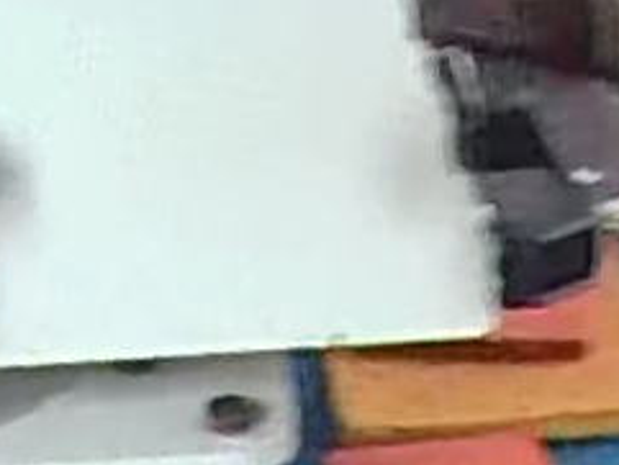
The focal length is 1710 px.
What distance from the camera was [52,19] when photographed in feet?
1.598

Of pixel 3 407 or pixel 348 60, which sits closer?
pixel 348 60

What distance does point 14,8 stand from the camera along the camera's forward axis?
0.485m

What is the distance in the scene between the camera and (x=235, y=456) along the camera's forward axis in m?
0.546

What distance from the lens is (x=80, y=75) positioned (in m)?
0.504

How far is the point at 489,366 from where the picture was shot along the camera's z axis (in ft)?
2.209

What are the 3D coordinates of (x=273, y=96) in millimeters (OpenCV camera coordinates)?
(-11, -40, 505)

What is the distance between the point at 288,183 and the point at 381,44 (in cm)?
6.4

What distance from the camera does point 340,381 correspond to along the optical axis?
650 millimetres

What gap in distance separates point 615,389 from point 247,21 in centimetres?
27.0

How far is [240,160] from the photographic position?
1.722 feet

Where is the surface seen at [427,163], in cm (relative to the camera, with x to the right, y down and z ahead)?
(3.7, -2.2, 53.9)

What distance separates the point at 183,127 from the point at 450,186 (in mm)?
90

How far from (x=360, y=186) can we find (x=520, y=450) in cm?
16.1

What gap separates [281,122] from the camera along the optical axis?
516mm

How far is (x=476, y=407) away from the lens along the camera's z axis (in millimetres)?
663

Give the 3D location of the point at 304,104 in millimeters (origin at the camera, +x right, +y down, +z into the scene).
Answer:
(-2, -38, 509)

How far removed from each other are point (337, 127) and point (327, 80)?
22 millimetres

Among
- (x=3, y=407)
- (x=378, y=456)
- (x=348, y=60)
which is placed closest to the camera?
(x=348, y=60)

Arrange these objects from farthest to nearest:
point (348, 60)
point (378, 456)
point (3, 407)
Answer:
point (378, 456) > point (3, 407) > point (348, 60)

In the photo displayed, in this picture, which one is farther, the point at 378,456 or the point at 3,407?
the point at 378,456

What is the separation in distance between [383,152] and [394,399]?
15.7cm
